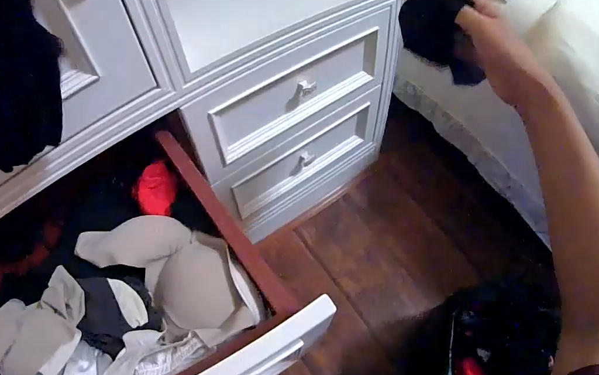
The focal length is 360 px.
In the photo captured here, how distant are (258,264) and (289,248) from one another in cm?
48.2

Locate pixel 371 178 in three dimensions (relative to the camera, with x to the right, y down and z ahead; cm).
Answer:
(21.5, -2.6, 105.8)

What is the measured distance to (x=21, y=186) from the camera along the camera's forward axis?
35.9 centimetres

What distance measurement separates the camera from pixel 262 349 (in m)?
0.302

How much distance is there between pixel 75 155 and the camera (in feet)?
1.304

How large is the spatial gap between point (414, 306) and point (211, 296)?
0.563m

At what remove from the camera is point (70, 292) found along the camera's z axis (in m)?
0.356

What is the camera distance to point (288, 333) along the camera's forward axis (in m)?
0.309

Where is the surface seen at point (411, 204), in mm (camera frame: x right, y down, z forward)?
(319, 44, 981)

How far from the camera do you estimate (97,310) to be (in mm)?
363

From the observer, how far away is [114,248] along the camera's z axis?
1.305 feet

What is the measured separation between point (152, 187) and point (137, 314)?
19.6 centimetres

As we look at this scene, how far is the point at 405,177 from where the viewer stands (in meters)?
1.056

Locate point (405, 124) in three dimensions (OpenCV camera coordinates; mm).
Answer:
(380, -214, 1218)

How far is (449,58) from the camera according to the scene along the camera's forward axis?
1.173ft
